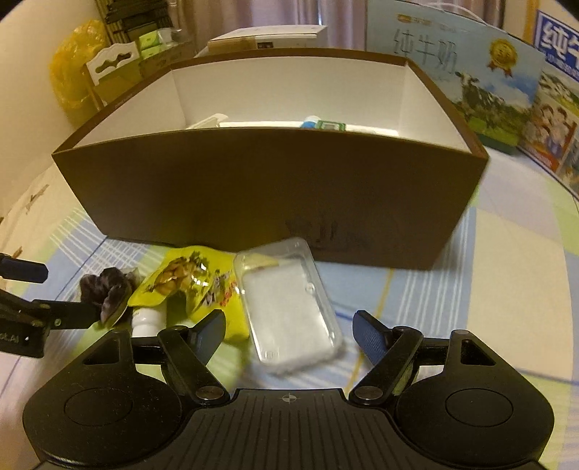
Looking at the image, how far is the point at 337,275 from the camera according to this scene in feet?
0.702

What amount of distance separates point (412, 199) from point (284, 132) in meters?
0.086

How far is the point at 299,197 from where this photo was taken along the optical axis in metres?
0.168

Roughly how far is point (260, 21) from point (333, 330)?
5.056ft

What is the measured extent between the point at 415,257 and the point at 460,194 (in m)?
0.069

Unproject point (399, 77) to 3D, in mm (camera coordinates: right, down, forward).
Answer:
(142, -225, 278)

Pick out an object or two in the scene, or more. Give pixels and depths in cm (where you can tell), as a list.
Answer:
- scrunchie (104, 293): 18.1 cm
- clear plastic case (290, 307)
- brown box (271, 187): 16.5 cm

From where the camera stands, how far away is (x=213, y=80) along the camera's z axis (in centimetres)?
32.5

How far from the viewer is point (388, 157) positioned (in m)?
0.132

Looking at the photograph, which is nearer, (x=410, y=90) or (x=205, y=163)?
(x=205, y=163)

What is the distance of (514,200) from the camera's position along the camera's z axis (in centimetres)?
25.6

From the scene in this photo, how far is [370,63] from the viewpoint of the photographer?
27.2 cm

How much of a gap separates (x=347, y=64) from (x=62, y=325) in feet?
1.291

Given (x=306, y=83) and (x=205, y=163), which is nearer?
(x=205, y=163)

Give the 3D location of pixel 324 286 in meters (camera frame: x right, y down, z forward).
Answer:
(0.027, 0.028, 0.209)

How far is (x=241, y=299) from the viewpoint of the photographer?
0.672 feet

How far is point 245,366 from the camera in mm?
174

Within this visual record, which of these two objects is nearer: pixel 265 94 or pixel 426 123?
pixel 426 123
